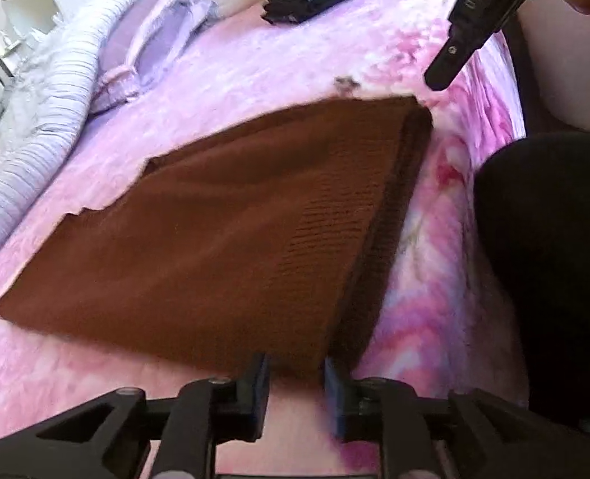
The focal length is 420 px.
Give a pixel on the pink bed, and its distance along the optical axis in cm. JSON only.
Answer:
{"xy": [249, 66], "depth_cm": 61.1}

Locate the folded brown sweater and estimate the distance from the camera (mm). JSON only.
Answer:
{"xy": [215, 240], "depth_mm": 275}

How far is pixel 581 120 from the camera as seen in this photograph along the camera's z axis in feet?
2.819

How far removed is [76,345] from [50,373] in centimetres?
3.6

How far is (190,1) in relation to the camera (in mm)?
1064

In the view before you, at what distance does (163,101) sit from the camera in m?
0.747

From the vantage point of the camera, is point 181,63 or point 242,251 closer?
point 242,251

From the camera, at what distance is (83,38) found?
0.860 meters

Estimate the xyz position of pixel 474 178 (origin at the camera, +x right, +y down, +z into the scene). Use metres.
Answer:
(0.127, -0.044, 0.274)

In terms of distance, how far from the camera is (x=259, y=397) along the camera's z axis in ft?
0.330

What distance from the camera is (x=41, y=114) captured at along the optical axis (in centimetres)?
82.5

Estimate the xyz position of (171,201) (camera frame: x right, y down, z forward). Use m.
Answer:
(-0.104, -0.032, 0.340)

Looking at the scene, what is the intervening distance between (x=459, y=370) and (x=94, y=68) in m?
1.029

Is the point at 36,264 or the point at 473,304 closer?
the point at 473,304

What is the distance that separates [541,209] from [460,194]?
2.80 inches

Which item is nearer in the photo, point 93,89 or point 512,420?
point 512,420

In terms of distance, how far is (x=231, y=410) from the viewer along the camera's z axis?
0.092 m

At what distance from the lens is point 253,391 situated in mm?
101

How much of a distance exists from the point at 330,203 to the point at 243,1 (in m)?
1.086
